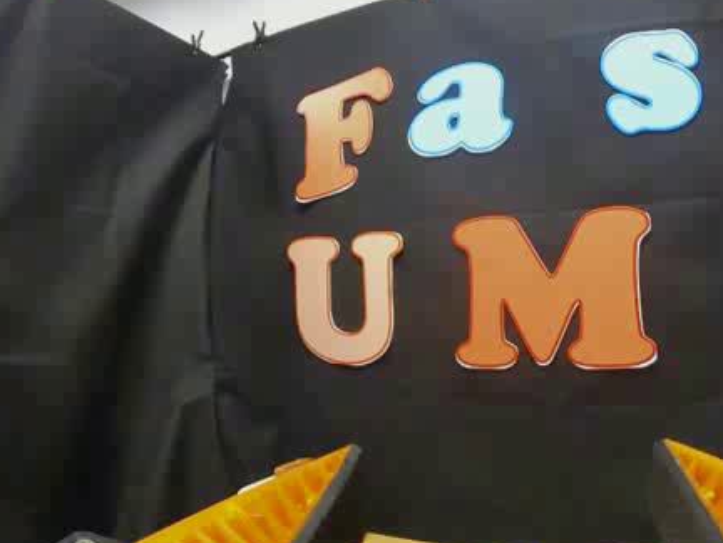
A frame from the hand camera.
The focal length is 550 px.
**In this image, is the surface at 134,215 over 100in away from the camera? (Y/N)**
N.

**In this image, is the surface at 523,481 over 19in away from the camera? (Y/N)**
Y.

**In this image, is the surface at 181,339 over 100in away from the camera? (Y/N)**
N.

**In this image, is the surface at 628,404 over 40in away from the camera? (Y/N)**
N.

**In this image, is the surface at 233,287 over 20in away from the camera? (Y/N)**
Y.

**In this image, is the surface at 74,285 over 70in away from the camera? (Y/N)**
N.

